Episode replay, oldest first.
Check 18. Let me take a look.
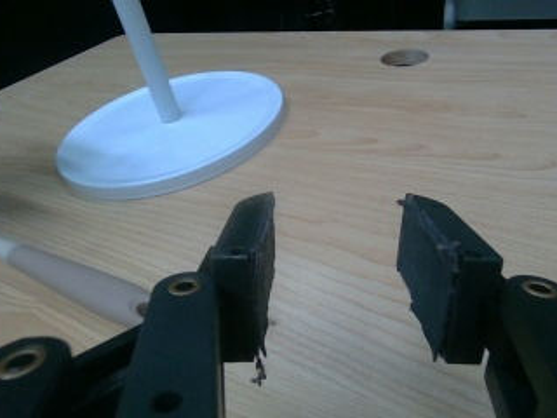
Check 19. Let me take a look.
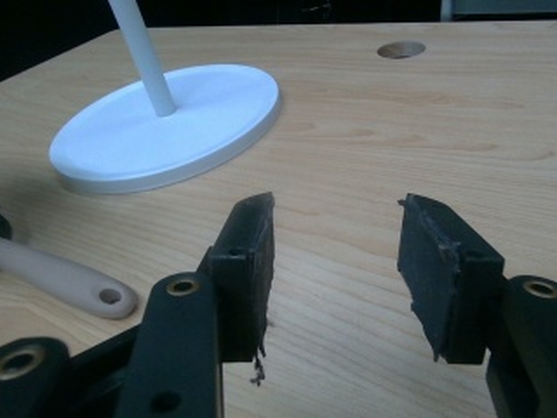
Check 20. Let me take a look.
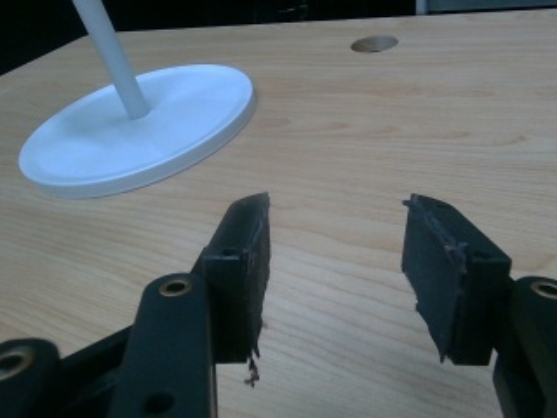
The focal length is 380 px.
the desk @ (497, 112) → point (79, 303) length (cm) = 29
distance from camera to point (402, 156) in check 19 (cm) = 26
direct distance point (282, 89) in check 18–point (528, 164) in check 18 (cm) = 24
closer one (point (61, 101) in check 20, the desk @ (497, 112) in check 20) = desk @ (497, 112) in check 20
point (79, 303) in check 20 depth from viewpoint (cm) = 21
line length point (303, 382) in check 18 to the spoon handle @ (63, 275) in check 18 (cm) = 15
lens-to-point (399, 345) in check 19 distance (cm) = 16
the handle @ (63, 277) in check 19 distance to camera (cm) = 21
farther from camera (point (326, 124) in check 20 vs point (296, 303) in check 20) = point (326, 124) in check 20
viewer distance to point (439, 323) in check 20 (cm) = 8
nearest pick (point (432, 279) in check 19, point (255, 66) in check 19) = point (432, 279) in check 19
